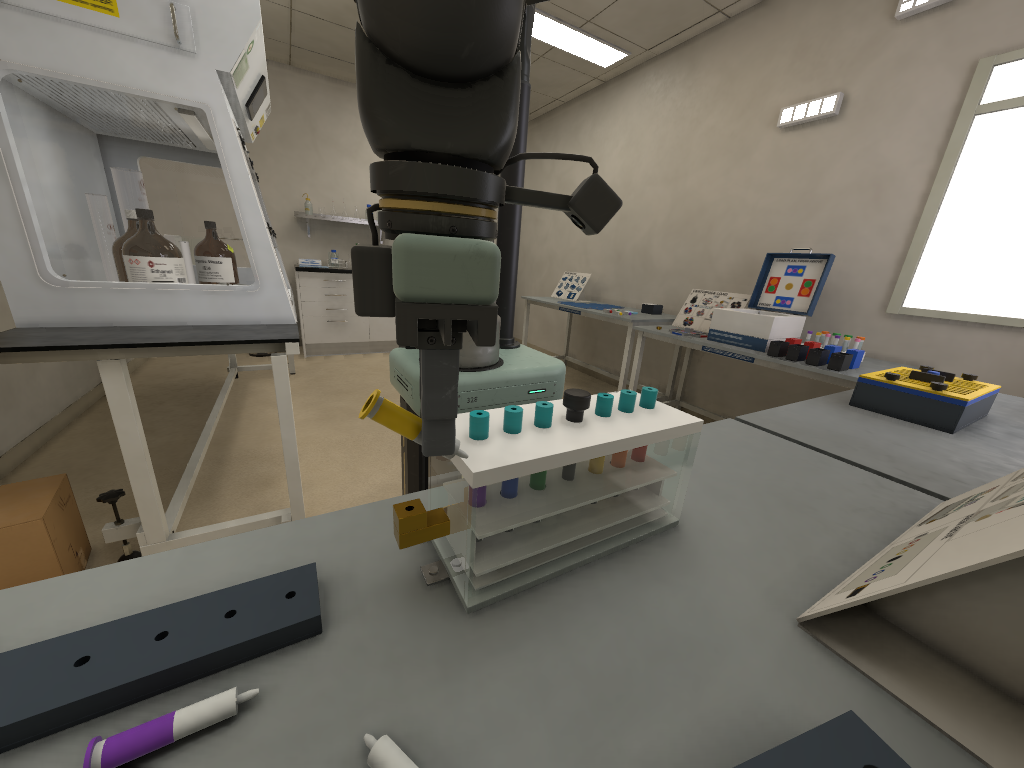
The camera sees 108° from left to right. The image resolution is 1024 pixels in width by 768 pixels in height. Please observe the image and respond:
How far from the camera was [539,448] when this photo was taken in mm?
326

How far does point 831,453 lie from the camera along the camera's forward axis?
69.2 centimetres

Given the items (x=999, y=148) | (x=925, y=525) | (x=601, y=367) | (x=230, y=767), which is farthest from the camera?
(x=601, y=367)

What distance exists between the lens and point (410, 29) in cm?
15.3

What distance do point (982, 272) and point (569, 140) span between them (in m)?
3.435

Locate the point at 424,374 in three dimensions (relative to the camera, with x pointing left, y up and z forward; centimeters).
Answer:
(5.0, 0.5, 21.4)

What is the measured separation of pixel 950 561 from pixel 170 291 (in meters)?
1.842

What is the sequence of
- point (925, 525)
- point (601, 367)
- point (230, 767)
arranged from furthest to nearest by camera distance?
point (601, 367)
point (925, 525)
point (230, 767)

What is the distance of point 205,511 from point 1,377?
4.136 ft

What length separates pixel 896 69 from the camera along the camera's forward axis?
1.860m

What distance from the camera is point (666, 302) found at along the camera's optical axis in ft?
10.260

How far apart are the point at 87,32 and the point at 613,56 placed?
10.738ft

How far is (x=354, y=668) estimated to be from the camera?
0.906 ft

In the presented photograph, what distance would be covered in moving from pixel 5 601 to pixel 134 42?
1.546 meters

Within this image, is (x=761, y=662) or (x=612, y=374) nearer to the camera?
(x=761, y=662)

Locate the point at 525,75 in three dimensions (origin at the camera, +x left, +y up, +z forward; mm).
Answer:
(-26, 595, 724)

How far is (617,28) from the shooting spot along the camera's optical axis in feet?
8.850

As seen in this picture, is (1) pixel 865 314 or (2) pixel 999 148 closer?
(2) pixel 999 148

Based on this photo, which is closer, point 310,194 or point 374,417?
point 374,417

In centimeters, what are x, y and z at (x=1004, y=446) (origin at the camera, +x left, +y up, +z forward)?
(-102.6, -13.0, 78.2)

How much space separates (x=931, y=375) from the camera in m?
0.918

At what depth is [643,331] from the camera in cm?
254.6

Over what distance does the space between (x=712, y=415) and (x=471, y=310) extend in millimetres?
3007
